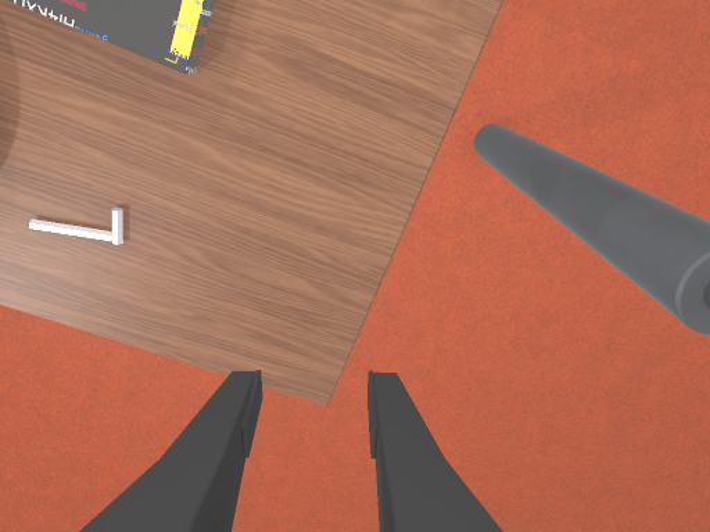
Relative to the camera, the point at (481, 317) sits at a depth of 142 cm.
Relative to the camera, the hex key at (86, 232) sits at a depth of 44 cm.
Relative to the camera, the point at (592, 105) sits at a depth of 120 cm.
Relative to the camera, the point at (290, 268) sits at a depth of 46 cm.
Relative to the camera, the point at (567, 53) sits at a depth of 115 cm.
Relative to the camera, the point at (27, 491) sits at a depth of 169 cm.
